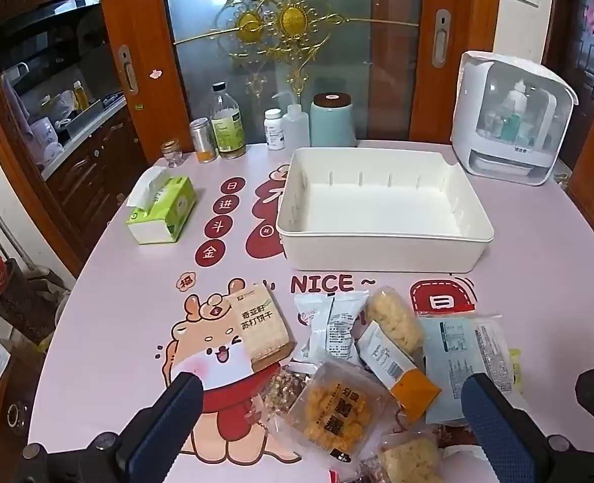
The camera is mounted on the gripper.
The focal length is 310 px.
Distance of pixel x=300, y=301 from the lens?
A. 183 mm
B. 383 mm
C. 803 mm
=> B. 383 mm
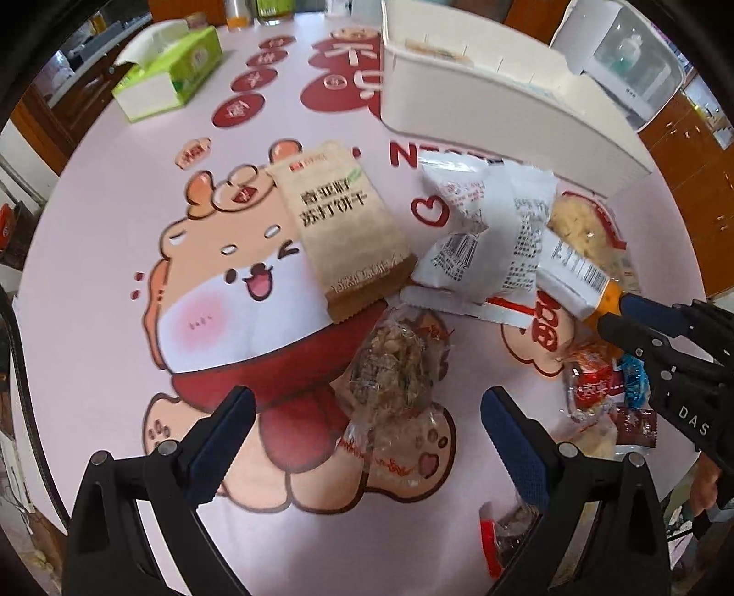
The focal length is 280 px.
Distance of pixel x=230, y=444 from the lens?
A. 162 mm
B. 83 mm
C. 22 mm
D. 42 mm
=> B. 83 mm
